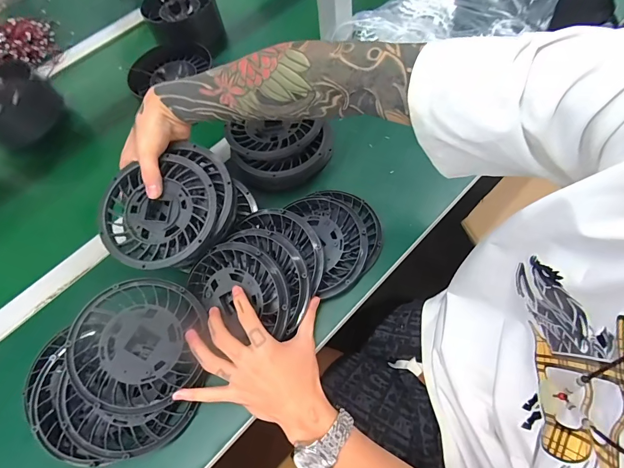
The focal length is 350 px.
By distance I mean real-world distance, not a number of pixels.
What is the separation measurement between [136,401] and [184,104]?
31.8cm

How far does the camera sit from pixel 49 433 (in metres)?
0.344

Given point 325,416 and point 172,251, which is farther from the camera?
point 172,251

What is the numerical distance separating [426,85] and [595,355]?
0.861ft

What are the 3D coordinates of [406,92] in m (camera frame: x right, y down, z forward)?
(0.079, -0.119, 0.292)

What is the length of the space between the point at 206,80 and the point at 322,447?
390 millimetres

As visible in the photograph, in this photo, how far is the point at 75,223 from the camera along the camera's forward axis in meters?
0.748

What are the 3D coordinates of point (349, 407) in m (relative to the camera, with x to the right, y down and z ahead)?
(0.053, 0.245, 0.489)

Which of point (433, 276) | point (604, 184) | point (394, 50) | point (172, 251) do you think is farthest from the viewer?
point (433, 276)

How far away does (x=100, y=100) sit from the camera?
3.264 ft

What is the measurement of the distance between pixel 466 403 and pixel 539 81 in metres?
0.373

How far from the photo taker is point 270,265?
38.3 centimetres

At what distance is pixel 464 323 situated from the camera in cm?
46.7

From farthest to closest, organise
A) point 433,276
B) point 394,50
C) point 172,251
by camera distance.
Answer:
point 433,276 > point 172,251 > point 394,50

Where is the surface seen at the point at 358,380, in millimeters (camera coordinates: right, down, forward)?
(68, 216, 510)

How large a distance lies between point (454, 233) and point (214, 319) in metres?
0.668

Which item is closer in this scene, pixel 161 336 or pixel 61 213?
pixel 161 336

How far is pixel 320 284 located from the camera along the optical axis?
414 millimetres

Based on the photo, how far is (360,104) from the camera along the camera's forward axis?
334 mm

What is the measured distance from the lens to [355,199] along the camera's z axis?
475mm

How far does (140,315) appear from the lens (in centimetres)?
37.1

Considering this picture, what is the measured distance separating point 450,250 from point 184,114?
0.712 meters

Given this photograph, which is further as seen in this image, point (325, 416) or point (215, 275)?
point (215, 275)
